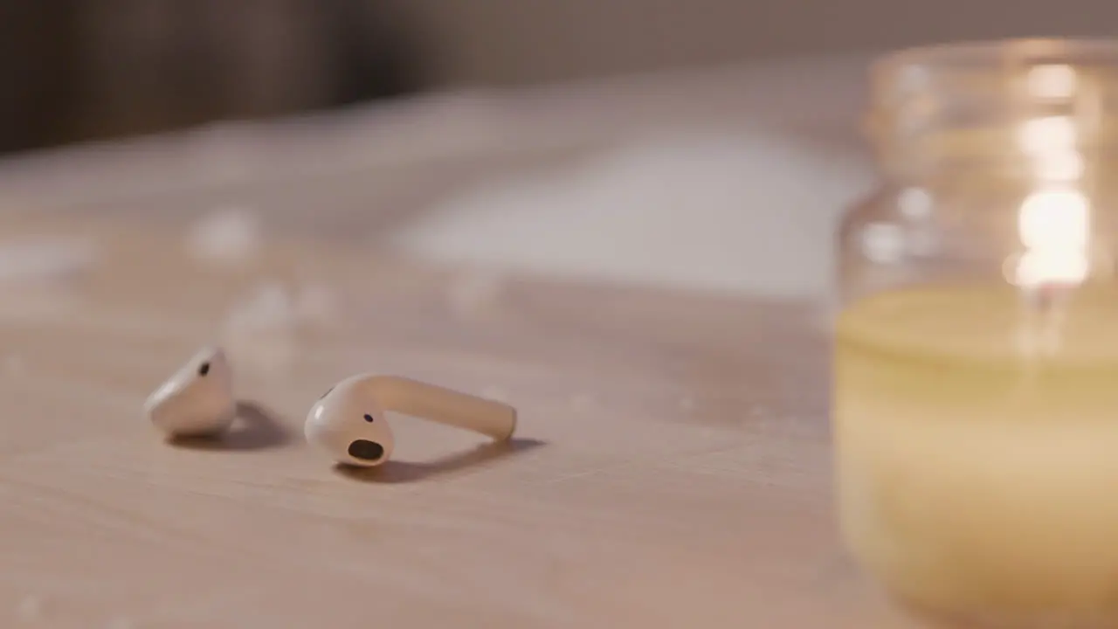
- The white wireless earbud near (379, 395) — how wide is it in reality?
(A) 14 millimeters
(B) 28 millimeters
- A
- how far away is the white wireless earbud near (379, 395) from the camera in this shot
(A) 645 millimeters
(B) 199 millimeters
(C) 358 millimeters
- C
